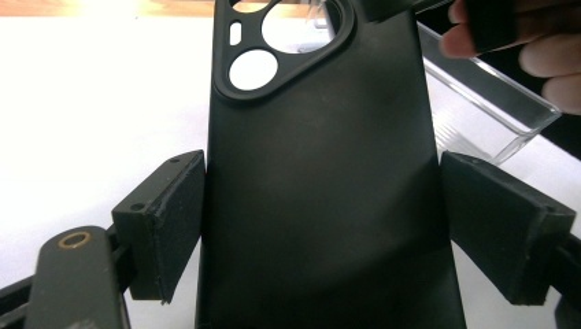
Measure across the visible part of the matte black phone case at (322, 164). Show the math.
Real size: about 7.3 cm
Edges: (208, 164), (437, 164)
Size in pixels = 437 - 208 = 229 px
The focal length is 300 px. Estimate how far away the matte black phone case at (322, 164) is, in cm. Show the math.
Depth = focal length * real size / size in pixels = 300 * 7.3 / 229 = 9.6 cm
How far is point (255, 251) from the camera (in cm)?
9.0
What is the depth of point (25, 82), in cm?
22.0
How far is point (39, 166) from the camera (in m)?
0.177
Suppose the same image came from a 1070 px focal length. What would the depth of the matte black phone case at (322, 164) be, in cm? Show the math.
Depth = focal length * real size / size in pixels = 1070 * 7.3 / 229 = 34.1 cm
